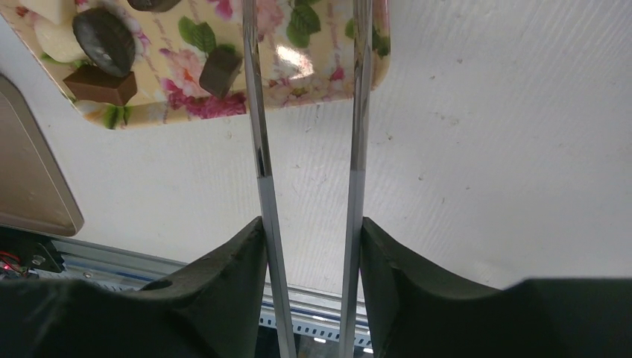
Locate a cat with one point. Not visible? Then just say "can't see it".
can't see it

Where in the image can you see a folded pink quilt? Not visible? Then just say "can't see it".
can't see it

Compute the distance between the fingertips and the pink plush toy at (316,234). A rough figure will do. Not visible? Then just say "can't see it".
can't see it

Where in the image do you see a small square, and how far from the camera (in meters)? Not visible? Then just say "can't see it".
(221,72), 0.18 meters

